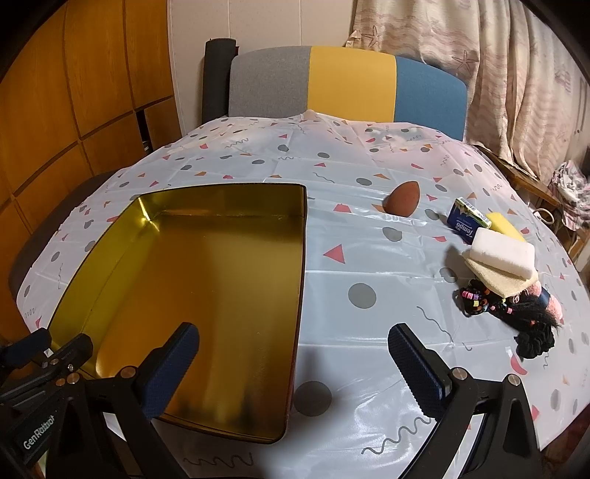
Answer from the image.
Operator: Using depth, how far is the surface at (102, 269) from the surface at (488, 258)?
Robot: About 503 millimetres
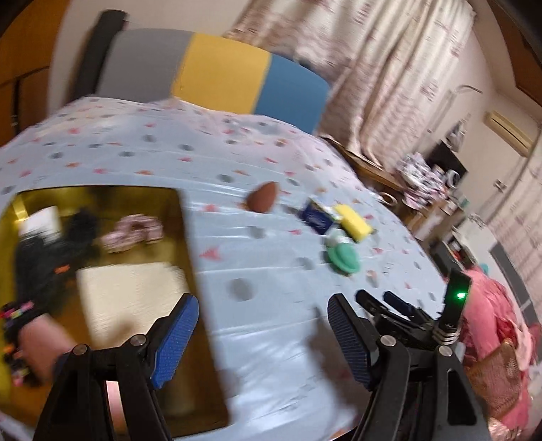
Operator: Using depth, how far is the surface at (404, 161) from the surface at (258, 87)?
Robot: About 1492 millimetres
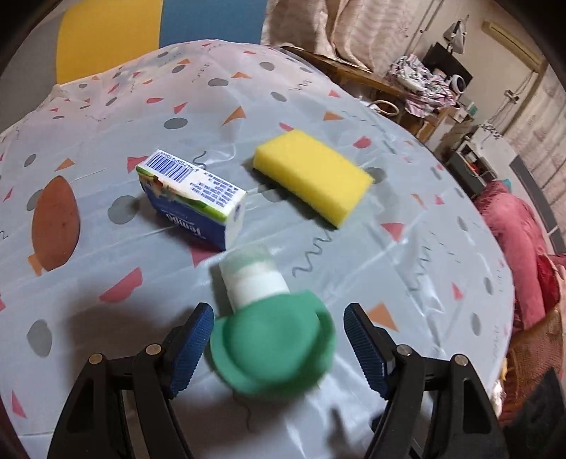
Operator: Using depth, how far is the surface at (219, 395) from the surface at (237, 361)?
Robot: About 32 millimetres
